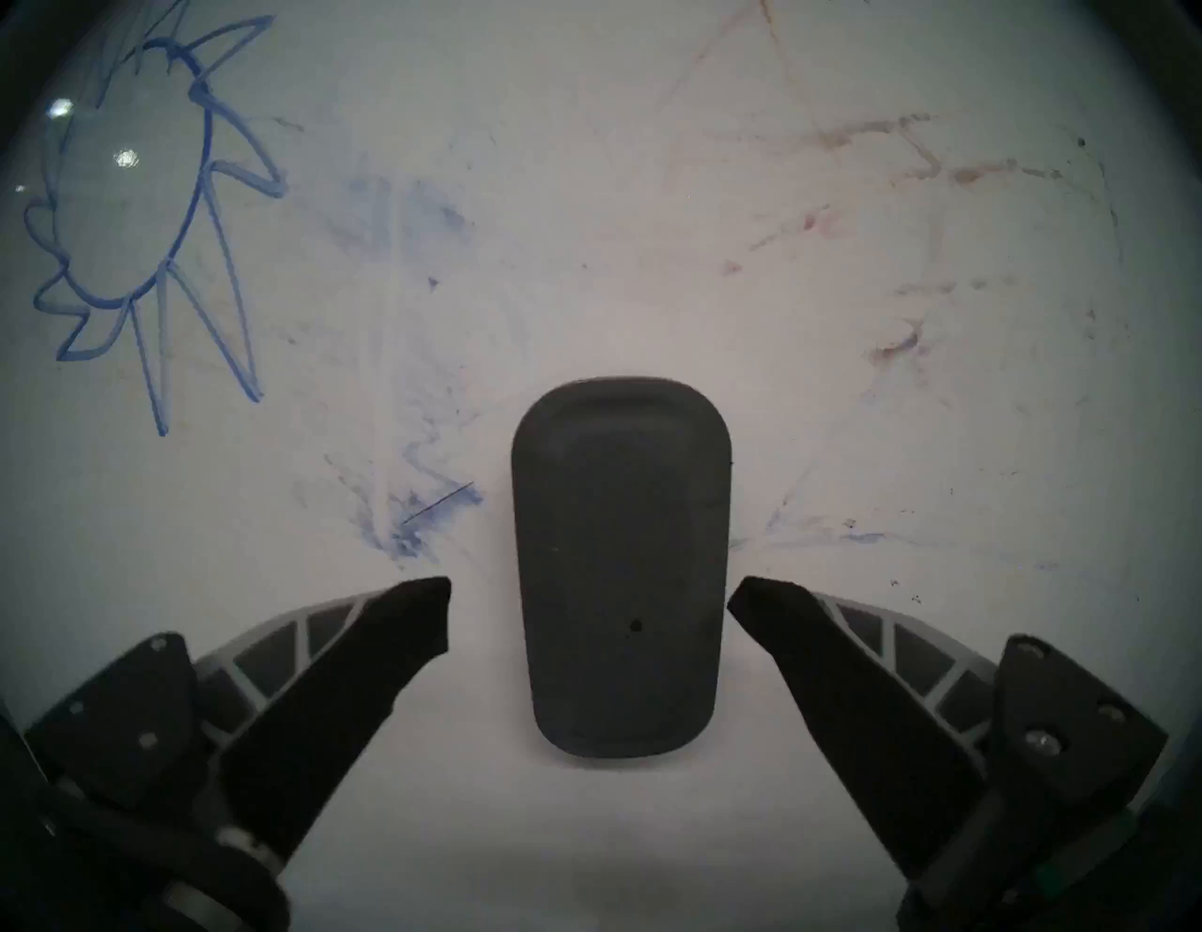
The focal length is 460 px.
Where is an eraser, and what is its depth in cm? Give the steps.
Pixel: (621, 571)
Endpoints: (519, 573), (726, 562)
Size in pixels = √((726 − 519)² + (573 − 562)²) = 207 px
True size ≈ 5.9 cm
Distance = focal length × true size / size in pixels = 460 × 5.9 / 207 = 13.1 cm
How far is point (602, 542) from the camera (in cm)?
12.3
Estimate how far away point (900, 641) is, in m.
0.070
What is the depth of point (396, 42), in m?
0.107
